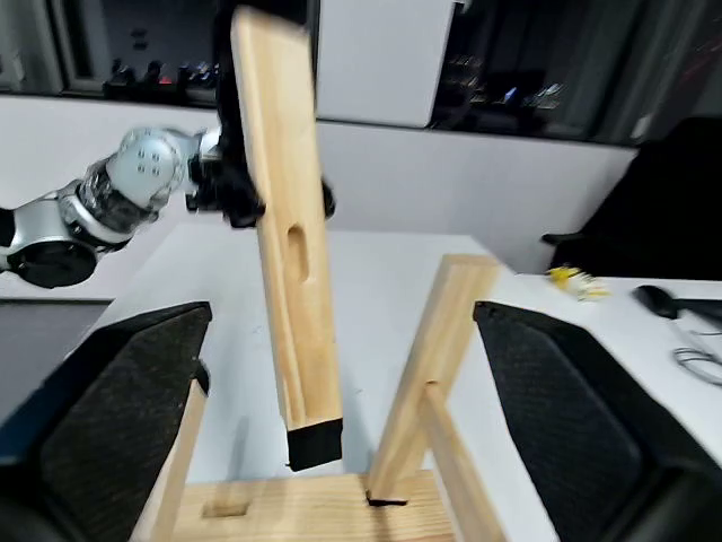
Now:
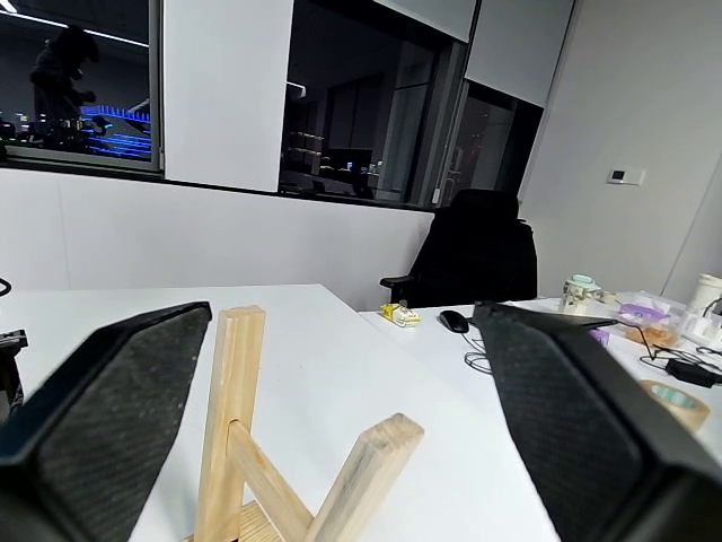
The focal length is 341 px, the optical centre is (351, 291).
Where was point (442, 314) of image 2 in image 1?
[642, 289]
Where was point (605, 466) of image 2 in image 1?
on the gripper
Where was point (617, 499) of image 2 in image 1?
on the gripper
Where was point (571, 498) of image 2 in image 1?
on the gripper
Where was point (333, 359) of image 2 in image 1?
hidden
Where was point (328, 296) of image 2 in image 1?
[480, 251]
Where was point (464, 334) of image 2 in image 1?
[674, 321]
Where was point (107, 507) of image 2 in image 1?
on the gripper
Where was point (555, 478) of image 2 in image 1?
on the gripper
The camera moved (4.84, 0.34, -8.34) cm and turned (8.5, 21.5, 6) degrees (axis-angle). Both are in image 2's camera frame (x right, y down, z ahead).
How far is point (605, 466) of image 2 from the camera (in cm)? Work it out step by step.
Same point in image 1: it moves with the camera, so can't triangulate
Depth by eye ≈ 5.4 cm
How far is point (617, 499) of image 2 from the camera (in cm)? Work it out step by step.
Same point in image 1: it moves with the camera, so can't triangulate
Depth by eye ≈ 5.1 cm
